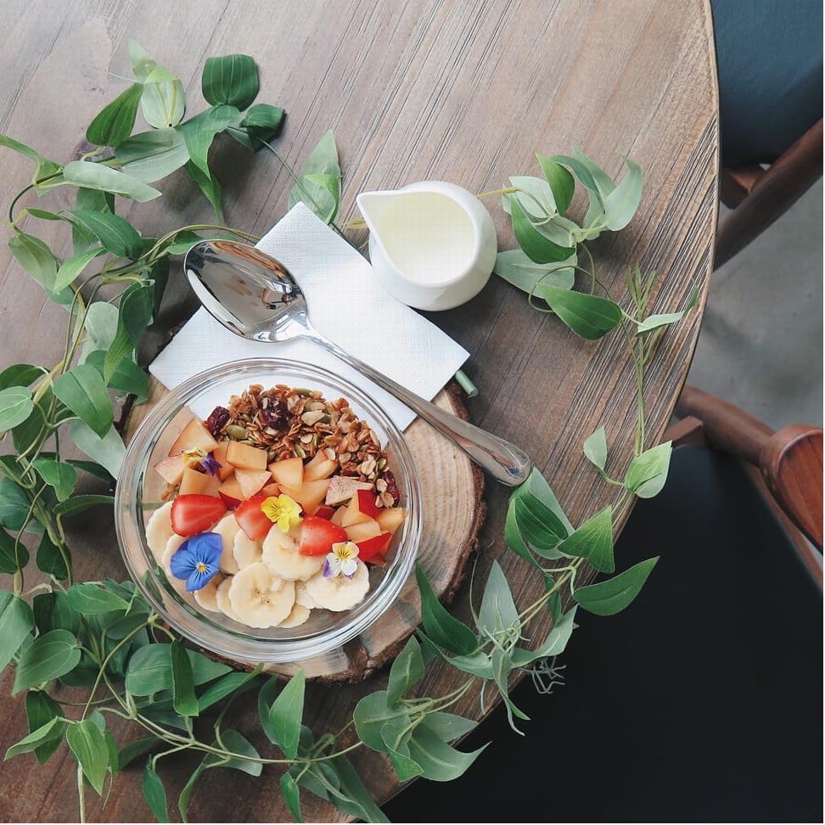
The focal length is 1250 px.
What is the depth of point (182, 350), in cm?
58.7
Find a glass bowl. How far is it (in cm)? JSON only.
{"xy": [150, 493], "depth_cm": 58.0}
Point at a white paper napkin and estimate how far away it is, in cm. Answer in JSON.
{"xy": [333, 316], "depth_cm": 58.8}
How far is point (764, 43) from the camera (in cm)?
65.5
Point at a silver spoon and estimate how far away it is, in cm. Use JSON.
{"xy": [285, 319], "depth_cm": 58.6}
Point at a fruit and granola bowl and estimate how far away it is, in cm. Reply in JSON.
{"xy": [268, 509], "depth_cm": 56.2}
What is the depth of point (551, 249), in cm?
55.3
